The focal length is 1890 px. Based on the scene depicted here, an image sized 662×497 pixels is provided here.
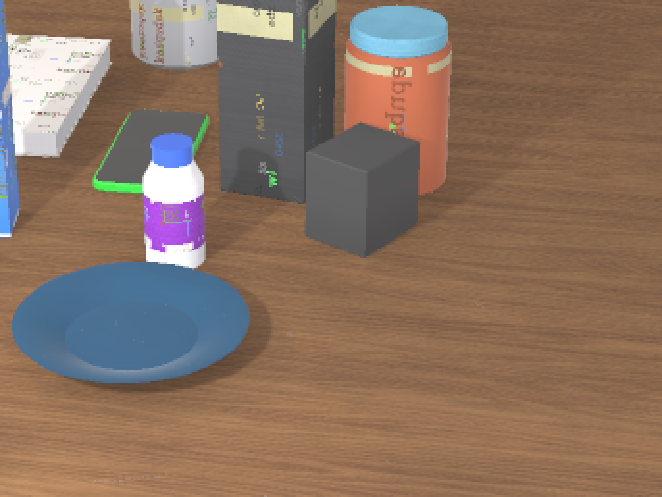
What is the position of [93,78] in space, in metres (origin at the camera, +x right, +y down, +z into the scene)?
(-0.209, -0.150, 1.655)

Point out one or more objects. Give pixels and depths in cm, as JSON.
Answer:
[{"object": "plate", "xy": [129, 322], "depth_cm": 130.6}, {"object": "block", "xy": [362, 189], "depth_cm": 137.2}]

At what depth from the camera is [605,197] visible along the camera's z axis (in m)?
1.490

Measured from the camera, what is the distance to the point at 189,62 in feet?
5.563

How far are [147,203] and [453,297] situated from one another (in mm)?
230

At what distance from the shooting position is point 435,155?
1472mm

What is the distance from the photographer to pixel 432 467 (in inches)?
45.92

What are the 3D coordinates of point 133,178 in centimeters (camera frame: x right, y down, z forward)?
(-15.6, -5.6, 149.3)

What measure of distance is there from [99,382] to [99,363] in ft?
0.147

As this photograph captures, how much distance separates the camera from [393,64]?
4.668 ft

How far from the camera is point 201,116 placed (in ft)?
5.240

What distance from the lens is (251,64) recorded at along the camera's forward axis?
1.433 m

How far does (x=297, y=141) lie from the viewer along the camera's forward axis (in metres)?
1.449
